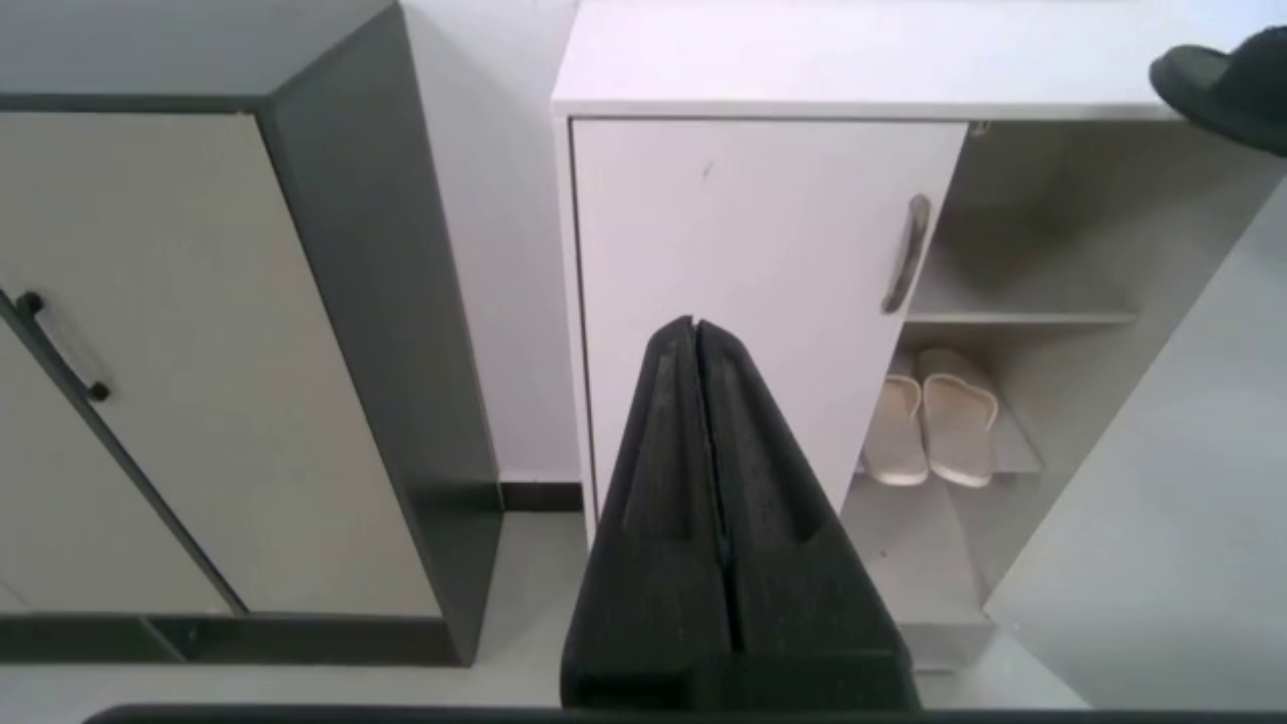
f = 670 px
Would a 10 centimetres slot accommodate the slipper at <958, 411> widthwise?
Yes
